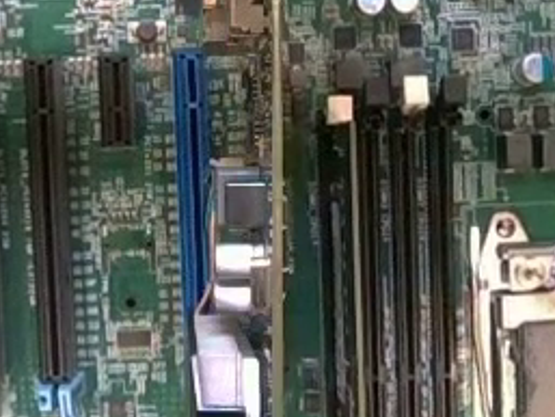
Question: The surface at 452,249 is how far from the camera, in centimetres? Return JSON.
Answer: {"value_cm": 24.9}

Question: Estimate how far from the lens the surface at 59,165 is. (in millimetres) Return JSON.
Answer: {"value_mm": 232}

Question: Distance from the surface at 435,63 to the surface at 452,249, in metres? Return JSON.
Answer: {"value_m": 0.052}

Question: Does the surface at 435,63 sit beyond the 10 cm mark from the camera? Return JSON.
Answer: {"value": true}

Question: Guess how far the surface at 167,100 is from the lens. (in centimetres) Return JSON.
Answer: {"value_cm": 23.6}

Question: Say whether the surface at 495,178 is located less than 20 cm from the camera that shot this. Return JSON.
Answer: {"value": false}

